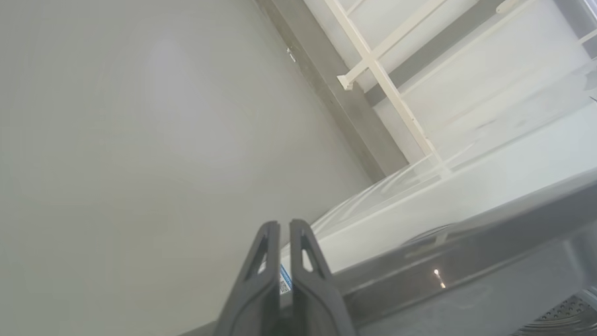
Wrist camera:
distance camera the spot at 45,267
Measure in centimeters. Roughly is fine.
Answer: 53 cm
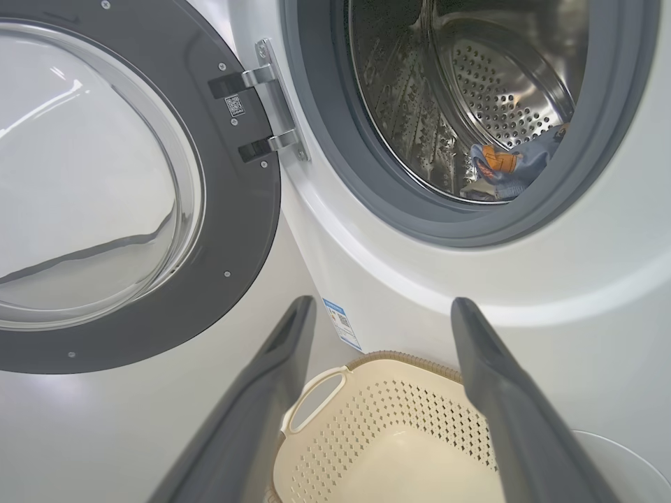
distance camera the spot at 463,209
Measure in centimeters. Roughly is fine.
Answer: 35 cm
